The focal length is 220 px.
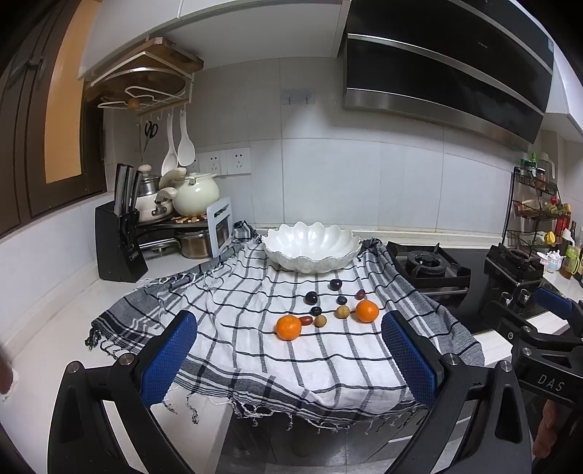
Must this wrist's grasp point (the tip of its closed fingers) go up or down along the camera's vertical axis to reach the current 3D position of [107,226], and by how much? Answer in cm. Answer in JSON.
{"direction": "up", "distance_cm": 9.1}

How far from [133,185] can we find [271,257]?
1.408ft

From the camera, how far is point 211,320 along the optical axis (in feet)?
1.340

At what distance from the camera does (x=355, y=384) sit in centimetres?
26.9

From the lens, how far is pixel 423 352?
7.3 centimetres

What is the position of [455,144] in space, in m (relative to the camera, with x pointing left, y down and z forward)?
(-0.624, -0.388, 0.601)

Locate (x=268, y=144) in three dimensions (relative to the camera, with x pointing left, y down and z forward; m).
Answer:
(0.067, -0.343, 0.690)

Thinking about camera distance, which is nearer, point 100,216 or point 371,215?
point 100,216

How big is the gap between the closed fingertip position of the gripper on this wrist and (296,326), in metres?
0.255

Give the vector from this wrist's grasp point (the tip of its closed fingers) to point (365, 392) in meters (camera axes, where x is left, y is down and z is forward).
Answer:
(-0.110, 0.173, 0.130)

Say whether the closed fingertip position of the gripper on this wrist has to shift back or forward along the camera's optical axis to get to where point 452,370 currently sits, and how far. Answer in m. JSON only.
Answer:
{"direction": "back", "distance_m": 0.073}

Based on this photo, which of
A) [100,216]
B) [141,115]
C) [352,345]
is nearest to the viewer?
[352,345]

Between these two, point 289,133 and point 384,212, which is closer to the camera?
point 289,133

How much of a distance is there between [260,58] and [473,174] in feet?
2.965

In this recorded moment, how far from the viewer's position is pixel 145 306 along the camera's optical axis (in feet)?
1.405

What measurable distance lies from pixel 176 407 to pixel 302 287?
0.380 meters

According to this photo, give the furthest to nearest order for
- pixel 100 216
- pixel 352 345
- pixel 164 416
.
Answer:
1. pixel 100 216
2. pixel 352 345
3. pixel 164 416

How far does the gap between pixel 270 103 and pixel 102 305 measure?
78.7 centimetres

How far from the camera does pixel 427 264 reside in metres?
0.513

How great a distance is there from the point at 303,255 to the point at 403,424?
1.771ft

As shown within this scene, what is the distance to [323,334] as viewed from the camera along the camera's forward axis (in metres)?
0.377

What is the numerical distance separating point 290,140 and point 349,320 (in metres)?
0.573

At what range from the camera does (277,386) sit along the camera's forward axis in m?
0.270

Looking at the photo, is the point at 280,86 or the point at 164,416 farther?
the point at 280,86

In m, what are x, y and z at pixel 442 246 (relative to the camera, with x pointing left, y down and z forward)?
(-0.600, -0.005, 0.724)

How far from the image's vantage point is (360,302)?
15.90 inches

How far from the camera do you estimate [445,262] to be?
0.500m
